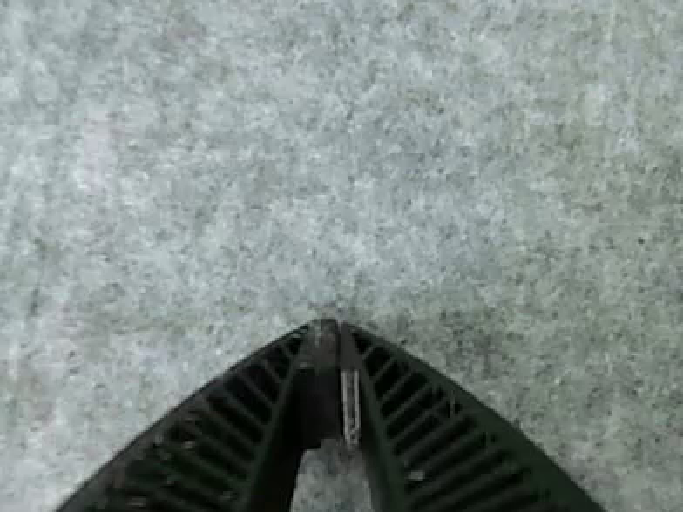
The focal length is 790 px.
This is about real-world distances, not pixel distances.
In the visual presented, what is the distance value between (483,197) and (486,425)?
0.036 meters

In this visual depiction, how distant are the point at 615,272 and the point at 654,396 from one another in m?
0.019

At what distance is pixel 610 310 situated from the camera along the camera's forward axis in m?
0.119

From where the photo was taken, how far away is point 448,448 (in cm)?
9.7

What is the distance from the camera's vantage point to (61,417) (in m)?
0.126

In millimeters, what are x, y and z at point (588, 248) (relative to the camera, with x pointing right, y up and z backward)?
(37, 1, -119)

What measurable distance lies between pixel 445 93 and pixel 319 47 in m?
0.020

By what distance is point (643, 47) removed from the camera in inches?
4.58

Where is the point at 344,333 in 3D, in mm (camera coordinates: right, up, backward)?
(0, -11, -118)

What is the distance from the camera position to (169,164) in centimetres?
12.2

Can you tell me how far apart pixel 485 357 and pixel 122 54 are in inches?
2.84

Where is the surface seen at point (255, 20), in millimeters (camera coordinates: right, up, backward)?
(-13, 36, -120)

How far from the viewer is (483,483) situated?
0.091 m

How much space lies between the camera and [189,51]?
0.397ft

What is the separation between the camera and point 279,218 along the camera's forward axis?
122 mm

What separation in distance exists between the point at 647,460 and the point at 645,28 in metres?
0.065

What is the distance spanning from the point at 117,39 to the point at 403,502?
0.080 meters

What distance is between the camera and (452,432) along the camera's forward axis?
0.101m
